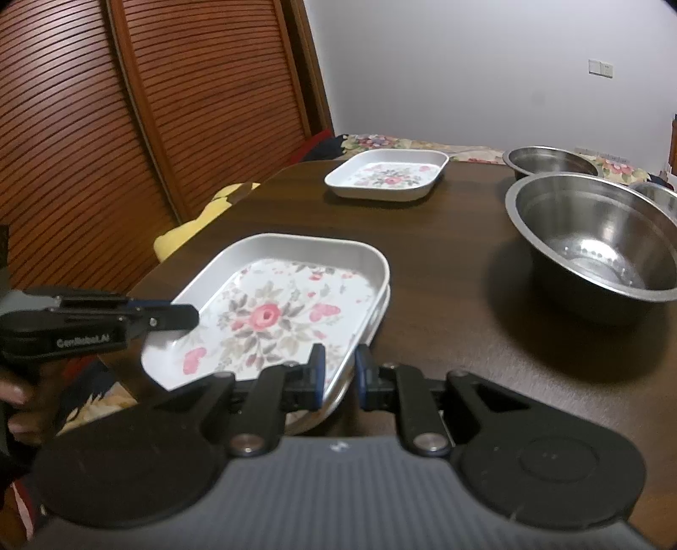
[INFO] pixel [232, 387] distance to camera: 88 millimetres
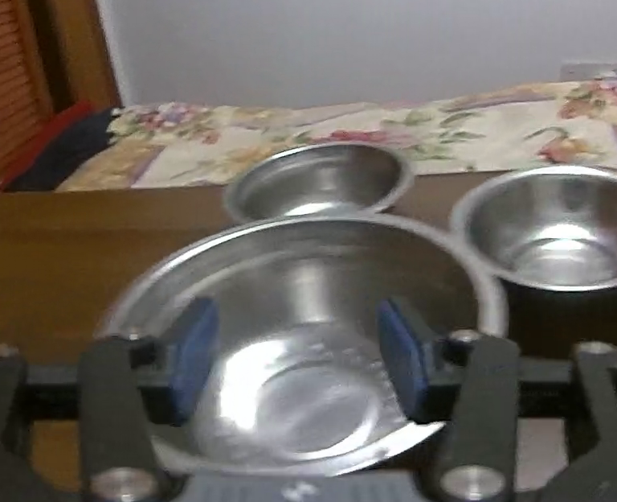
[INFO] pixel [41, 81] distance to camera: 1288 millimetres
